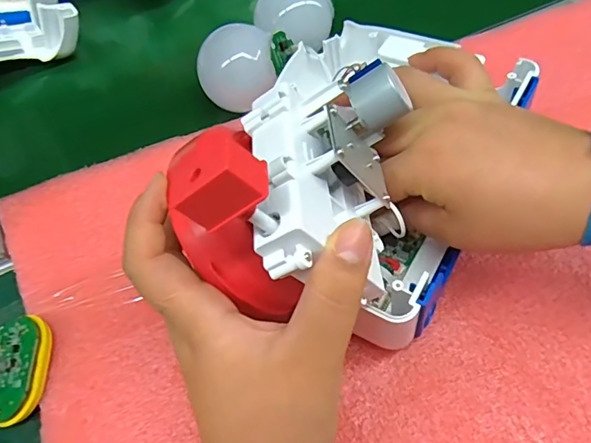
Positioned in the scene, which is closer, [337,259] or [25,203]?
[337,259]

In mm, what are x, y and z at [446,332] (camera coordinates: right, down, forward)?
(80, 59, 252)

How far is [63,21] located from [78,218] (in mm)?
184

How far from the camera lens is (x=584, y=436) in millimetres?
222

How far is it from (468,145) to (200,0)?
1.215ft

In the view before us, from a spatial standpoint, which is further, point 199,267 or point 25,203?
point 25,203

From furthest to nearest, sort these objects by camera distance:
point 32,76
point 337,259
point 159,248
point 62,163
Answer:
point 62,163 → point 32,76 → point 159,248 → point 337,259

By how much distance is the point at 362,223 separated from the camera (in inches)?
6.51

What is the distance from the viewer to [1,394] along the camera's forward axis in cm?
24.0

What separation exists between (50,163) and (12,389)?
0.907ft

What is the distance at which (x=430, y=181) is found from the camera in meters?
0.210

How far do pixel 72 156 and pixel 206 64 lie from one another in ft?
0.703

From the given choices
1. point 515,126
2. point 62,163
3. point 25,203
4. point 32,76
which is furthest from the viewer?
point 62,163

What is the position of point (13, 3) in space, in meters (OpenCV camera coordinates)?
(-0.258, -0.199, 0.436)

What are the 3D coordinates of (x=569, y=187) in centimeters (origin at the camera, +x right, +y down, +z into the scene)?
(10.7, -1.3, 18.7)

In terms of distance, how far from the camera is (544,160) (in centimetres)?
19.1

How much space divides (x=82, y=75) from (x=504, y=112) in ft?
1.223

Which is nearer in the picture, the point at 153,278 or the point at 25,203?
the point at 153,278

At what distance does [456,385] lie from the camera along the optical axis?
0.237 meters

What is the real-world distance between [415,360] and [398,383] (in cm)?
1.5

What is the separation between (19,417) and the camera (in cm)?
23.6

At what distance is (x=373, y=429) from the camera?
229mm

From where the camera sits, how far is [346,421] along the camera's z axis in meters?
0.231
